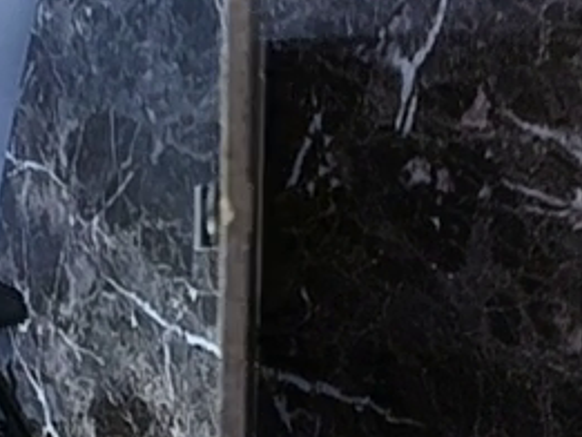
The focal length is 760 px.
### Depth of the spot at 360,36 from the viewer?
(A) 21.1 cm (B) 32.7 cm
(B)

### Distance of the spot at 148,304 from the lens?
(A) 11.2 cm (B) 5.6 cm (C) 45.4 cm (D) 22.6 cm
(C)

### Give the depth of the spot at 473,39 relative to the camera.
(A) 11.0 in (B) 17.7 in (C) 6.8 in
(A)

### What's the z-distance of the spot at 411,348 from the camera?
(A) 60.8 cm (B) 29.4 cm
(B)

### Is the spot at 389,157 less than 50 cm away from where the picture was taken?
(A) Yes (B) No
(A)

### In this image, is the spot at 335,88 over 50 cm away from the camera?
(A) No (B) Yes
(A)

